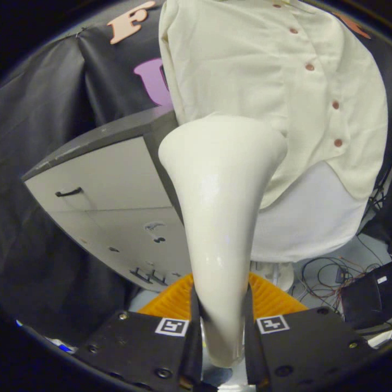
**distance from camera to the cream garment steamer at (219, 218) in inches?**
~3.8 inches

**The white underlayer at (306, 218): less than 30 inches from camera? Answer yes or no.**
yes

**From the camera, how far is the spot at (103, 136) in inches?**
~8.8 inches

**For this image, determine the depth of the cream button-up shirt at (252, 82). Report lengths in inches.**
~7.7 inches

